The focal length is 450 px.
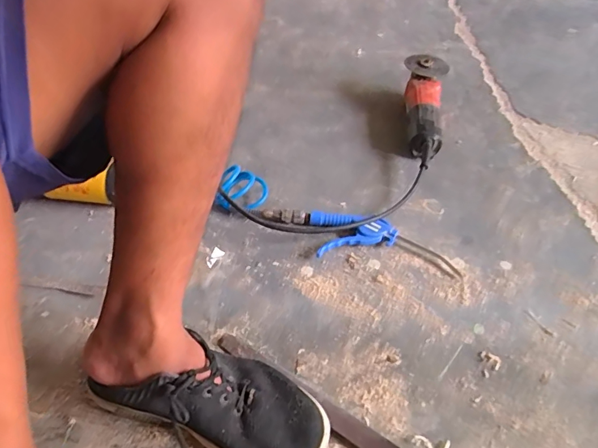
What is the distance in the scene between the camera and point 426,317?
596 mm

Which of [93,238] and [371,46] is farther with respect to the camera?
[371,46]

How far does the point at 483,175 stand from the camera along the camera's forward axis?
0.831 m

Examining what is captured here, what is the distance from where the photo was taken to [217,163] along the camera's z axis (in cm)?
39.8

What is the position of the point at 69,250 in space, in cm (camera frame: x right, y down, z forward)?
(-35.0, 4.0, 66.9)

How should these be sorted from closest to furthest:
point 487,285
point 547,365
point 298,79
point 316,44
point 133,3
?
1. point 133,3
2. point 547,365
3. point 487,285
4. point 298,79
5. point 316,44

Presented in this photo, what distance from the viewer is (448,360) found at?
549 mm

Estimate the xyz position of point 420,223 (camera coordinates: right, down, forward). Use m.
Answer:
(0.195, 0.000, 0.727)

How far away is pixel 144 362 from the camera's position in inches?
16.68

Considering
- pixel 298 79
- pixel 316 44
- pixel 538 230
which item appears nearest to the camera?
pixel 538 230

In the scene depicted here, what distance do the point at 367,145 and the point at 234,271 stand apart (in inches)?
15.68

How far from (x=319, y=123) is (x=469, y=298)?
0.473m

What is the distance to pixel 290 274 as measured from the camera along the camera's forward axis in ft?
2.091

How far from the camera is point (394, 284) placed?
2.070 feet

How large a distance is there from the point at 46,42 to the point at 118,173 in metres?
0.128

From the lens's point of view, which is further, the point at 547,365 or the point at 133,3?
the point at 547,365

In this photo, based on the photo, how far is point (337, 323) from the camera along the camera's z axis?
58.6 cm

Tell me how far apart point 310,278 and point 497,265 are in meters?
0.277

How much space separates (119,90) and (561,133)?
914mm

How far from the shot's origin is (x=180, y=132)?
0.347m

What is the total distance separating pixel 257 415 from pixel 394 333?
215 mm

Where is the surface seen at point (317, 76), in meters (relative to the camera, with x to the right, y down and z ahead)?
(0.045, -0.354, 1.077)

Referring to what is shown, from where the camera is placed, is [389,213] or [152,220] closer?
[152,220]
